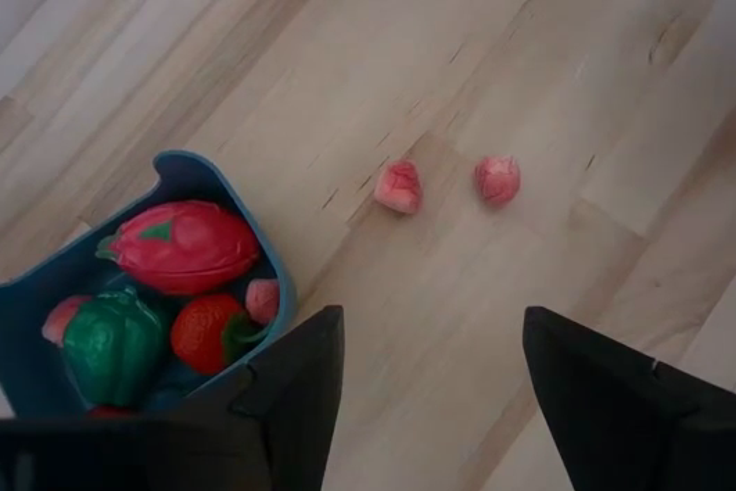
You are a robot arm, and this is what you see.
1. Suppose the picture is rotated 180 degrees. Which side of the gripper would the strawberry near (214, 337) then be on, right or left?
right
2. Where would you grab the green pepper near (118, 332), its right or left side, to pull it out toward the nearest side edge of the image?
left
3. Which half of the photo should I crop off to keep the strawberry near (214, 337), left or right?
right
